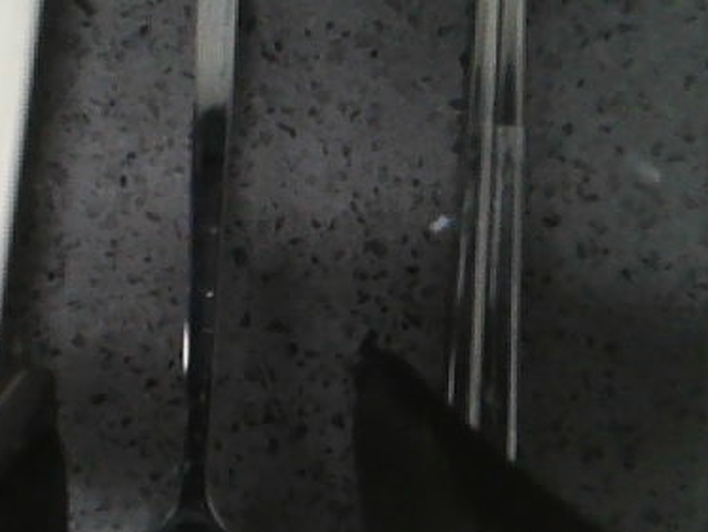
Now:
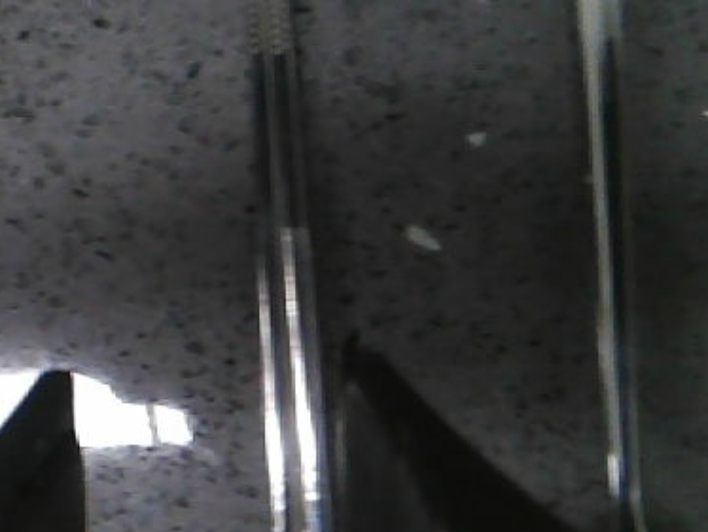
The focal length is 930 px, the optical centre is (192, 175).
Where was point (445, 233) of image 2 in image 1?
[674, 160]
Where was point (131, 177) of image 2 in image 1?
[334, 47]
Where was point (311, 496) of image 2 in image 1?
hidden
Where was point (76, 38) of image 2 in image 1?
out of view
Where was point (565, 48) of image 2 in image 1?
out of view
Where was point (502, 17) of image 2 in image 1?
out of view
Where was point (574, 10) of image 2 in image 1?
out of view
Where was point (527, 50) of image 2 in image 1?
out of view
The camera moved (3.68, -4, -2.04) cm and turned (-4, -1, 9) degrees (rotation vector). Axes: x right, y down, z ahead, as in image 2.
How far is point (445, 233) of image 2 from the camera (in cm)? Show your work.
Same point in image 1: (674, 160)
Lens distortion: small
With the camera's turn undone = (674, 160) rotated by (4, 1, -9) degrees = (684, 17)
Shift in x = 684 − 445 = 239 px
Pixels from centre = 684 − 192 = 492 px
Depth = (focal length × move right − pixels from centre × move ahead) / shift = (930 × 3.68 − 492 × (-2.04)) / 239 = (3422.4 − (-1003.68)) / 239 = 4426.08 / 239 = 18.5 cm
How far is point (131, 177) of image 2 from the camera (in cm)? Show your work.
Same point in image 1: (334, 47)
Lens distortion: small
With the camera's turn undone = (334, 47) rotated by (4, 1, -9) degrees = (325, -42)
Shift in y = -42 − 177 = -219 px
Pixels from centre = -42 − 175 = -217 px
Depth = (focal length × move down − pixels from centre × move ahead) / shift = (930 × (-4) − (-217) × (-2.04)) / (-219) = (-3720 − 442.68) / (-219) = -4162.68 / (-219) = 19.0 cm
